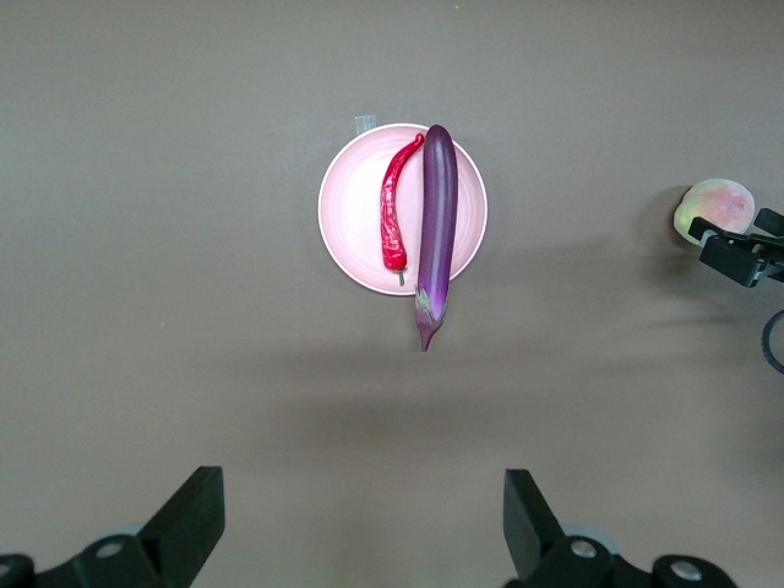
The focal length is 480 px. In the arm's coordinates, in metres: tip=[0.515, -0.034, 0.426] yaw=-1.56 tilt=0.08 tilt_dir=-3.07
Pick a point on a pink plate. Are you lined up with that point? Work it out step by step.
Pink plate: at (349, 196)
Going straight down, the gripper lands at: (385, 293)
Offset right in the image ≈ -0.040 m
Offset up in the image ≈ 0.117 m
Image right, in the arm's axes = (cos(yaw), sin(yaw)) = (cos(-1.56), sin(-1.56)) = (0.011, -1.000)
Image up, in the arm's axes = (-sin(yaw), cos(yaw)) = (1.000, 0.011)
Move = offset right × image right + offset up × image up = -0.040 × (0.011, -1.000) + 0.117 × (1.000, 0.011) = (0.117, 0.041) m
Goal = tip + move = (0.515, -0.034) + (0.117, 0.041) = (0.632, 0.007) m
Length of the move = √(0.117² + 0.041²) = 0.124 m
Lined up (within 0.02 m)? 0.124 ≥ 0.02, so no
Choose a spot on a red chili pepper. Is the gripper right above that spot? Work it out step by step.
Red chili pepper: at (396, 260)
Going straight down, the gripper lands at: (385, 293)
Offset right in the image ≈ 0.013 m
Offset up in the image ≈ 0.042 m
Image right, in the arm's axes = (cos(yaw), sin(yaw)) = (cos(-1.56), sin(-1.56)) = (0.011, -1.000)
Image up, in the arm's axes = (-sin(yaw), cos(yaw)) = (1.000, 0.011)
Move = offset right × image right + offset up × image up = 0.013 × (0.011, -1.000) + 0.042 × (1.000, 0.011) = (0.042, -0.013) m
Goal = tip + move = (0.515, -0.034) + (0.042, -0.013) = (0.557, -0.047) m
Length of the move = √(0.042² + (-0.013)²) = 0.044 m
Lined up (within 0.02 m)? 0.044 ≥ 0.02, so no
